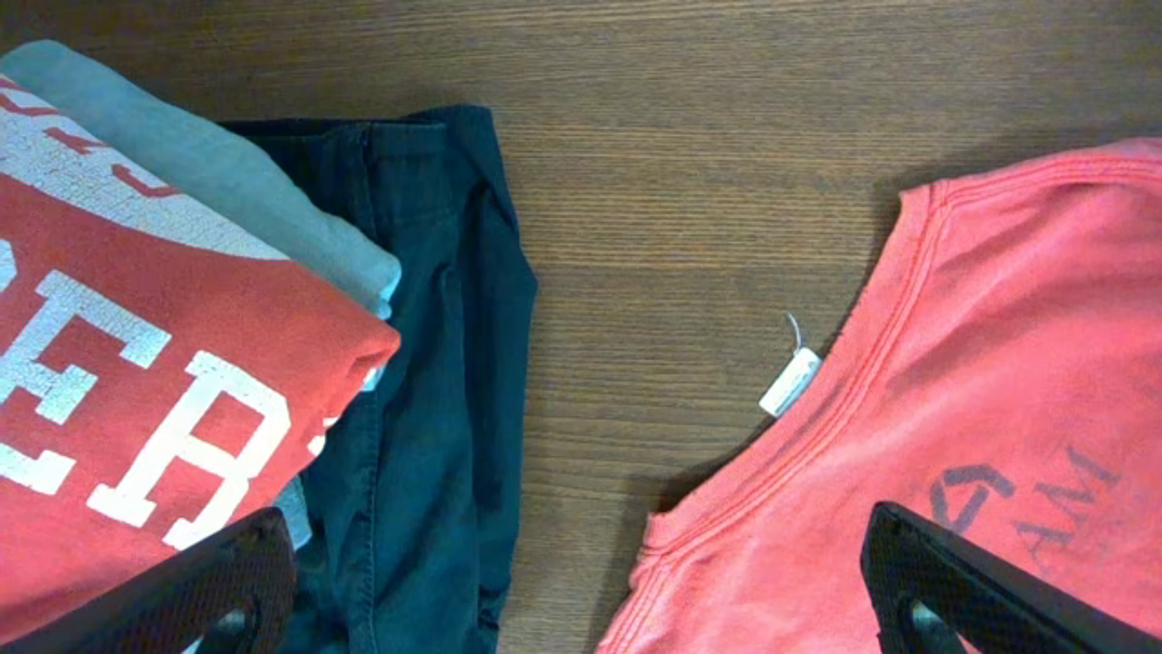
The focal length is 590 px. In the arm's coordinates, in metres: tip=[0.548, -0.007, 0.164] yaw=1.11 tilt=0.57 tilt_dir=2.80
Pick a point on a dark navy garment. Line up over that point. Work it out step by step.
Dark navy garment: pixel (438, 273)
Spot straight below the gripper: (611, 447)
Error right in the picture: about -0.071 m
Error up in the picture: about 0.074 m
Picture right, in the arm's axes = (cos(yaw), sin(yaw)) = (cos(1.11), sin(1.11)) = (0.445, 0.896)
Picture up, in the arm's axes = (-sin(yaw), cos(yaw)) = (-0.896, 0.445)
Move = error right * picture right + error up * picture up = -0.071 * (0.445, 0.896) + 0.074 * (-0.896, 0.445) = (-0.098, -0.031) m
Target = tip + move = (0.548, -0.007) + (-0.098, -0.031) = (0.450, -0.038) m
Length of the move = sqrt((-0.098)^2 + (-0.031)^2) = 0.103 m
Lined up already (within 0.02 m)? 0.103 >= 0.02, so no
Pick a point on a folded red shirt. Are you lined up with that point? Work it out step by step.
Folded red shirt: pixel (128, 418)
Spot straight below the gripper: (611, 447)
Error right in the picture: about -0.131 m
Error up in the picture: about 0.016 m
Picture right, in the arm's axes = (cos(yaw), sin(yaw)) = (cos(1.11), sin(1.11)) = (0.445, 0.896)
Picture up, in the arm's axes = (-sin(yaw), cos(yaw)) = (-0.896, 0.445)
Move = error right * picture right + error up * picture up = -0.131 * (0.445, 0.896) + 0.016 * (-0.896, 0.445) = (-0.073, -0.110) m
Target = tip + move = (0.548, -0.007) + (-0.073, -0.110) = (0.475, -0.117) m
Length of the move = sqrt((-0.073)^2 + (-0.110)^2) = 0.132 m
Lined up (within 0.02 m)? 0.132 >= 0.02, so no
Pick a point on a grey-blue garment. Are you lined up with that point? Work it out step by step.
Grey-blue garment: pixel (275, 202)
Spot straight below the gripper: (611, 447)
Error right in the picture: about -0.118 m
Error up in the picture: about 0.091 m
Picture right, in the arm's axes = (cos(yaw), sin(yaw)) = (cos(1.11), sin(1.11)) = (0.445, 0.896)
Picture up, in the arm's axes = (-sin(yaw), cos(yaw)) = (-0.896, 0.445)
Move = error right * picture right + error up * picture up = -0.118 * (0.445, 0.896) + 0.091 * (-0.896, 0.445) = (-0.134, -0.065) m
Target = tip + move = (0.548, -0.007) + (-0.134, -0.065) = (0.414, -0.072) m
Length of the move = sqrt((-0.134)^2 + (-0.065)^2) = 0.149 m
Lined up (within 0.02 m)? 0.149 >= 0.02, so no
